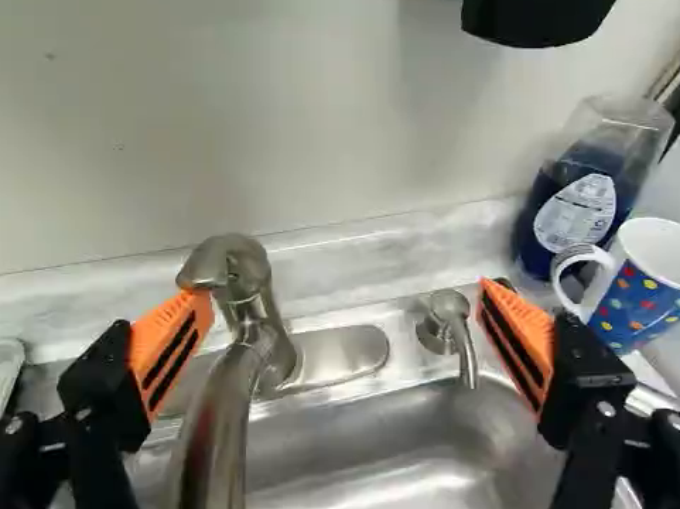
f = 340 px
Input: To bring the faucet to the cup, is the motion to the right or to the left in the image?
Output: right
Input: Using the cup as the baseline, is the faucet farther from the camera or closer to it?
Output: closer
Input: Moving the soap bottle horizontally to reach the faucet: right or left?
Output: left
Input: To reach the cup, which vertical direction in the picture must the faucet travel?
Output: up
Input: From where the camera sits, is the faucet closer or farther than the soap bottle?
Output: closer
